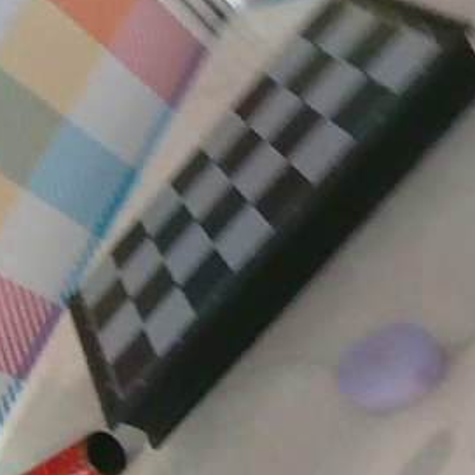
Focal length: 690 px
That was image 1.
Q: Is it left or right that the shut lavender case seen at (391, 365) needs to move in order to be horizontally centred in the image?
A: left
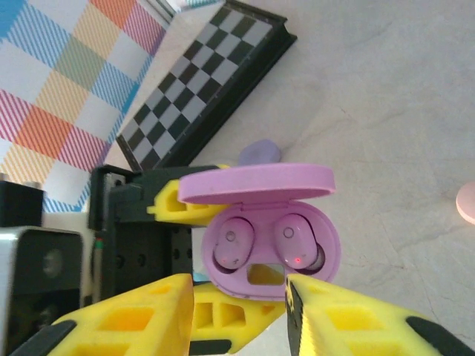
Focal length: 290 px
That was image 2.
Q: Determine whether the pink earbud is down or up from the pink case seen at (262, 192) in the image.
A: down
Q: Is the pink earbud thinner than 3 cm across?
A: yes
